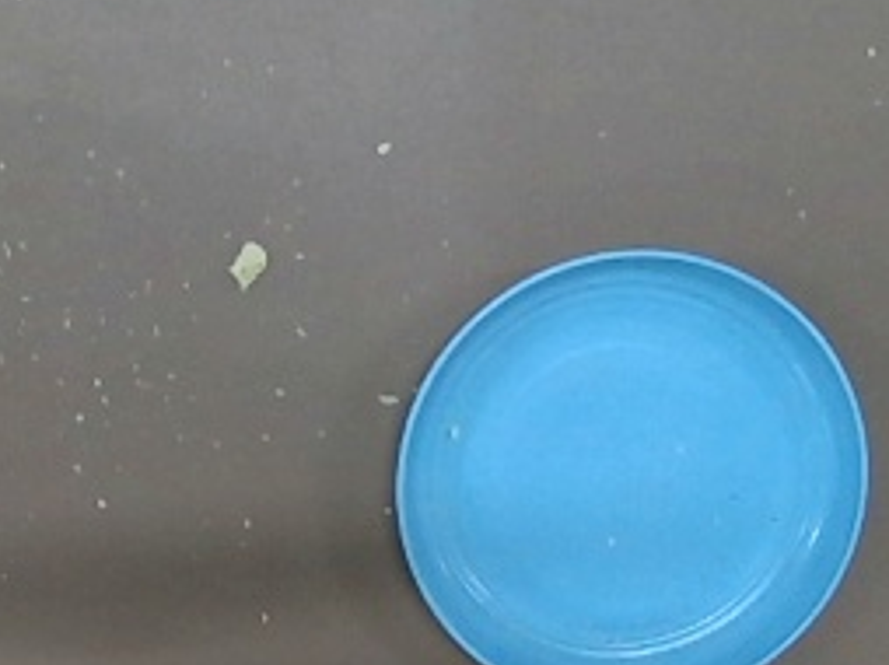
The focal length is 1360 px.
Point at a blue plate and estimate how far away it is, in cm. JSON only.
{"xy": [638, 439], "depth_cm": 58.8}
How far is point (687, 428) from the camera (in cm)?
58.6
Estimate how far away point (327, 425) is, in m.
0.60
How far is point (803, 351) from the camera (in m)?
0.57
